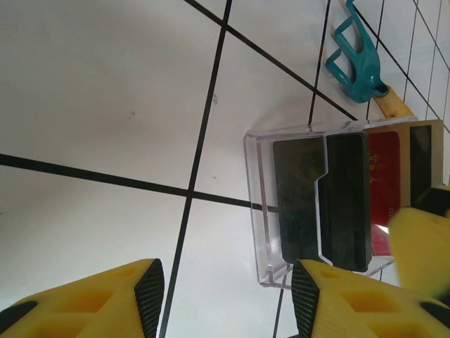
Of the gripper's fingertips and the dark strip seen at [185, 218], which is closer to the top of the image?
The dark strip seen at [185, 218].

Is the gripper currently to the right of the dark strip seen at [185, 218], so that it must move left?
Yep.

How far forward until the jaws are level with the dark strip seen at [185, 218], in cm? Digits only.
5.6

